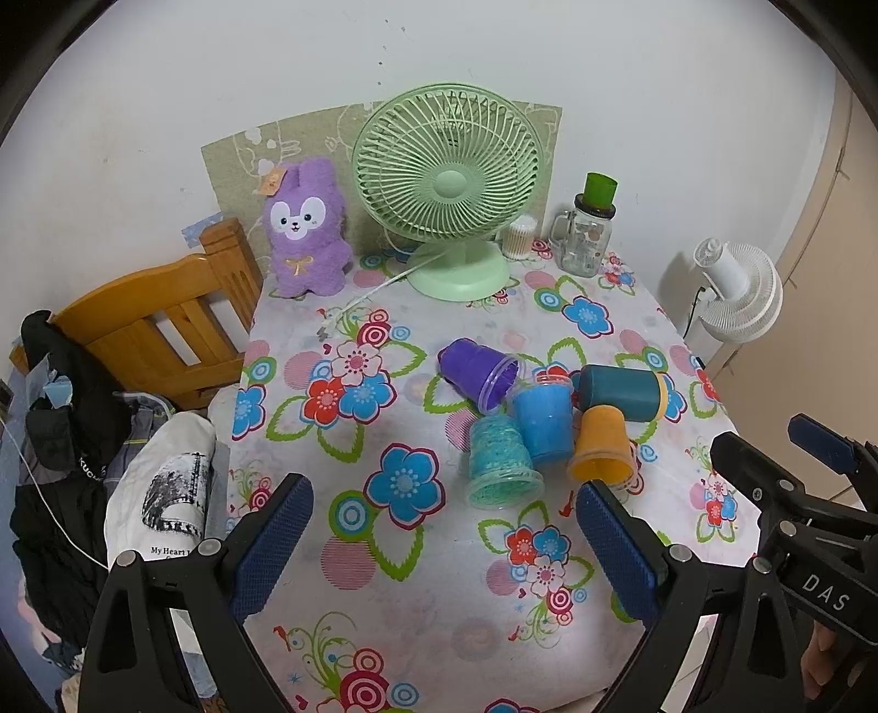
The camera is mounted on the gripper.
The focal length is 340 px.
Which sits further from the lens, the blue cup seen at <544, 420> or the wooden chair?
the wooden chair
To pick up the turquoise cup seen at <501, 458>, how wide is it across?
59 millimeters
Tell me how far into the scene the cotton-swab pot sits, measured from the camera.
543 millimeters
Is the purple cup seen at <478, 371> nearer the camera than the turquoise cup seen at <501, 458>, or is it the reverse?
the turquoise cup
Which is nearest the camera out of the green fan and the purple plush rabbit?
the green fan
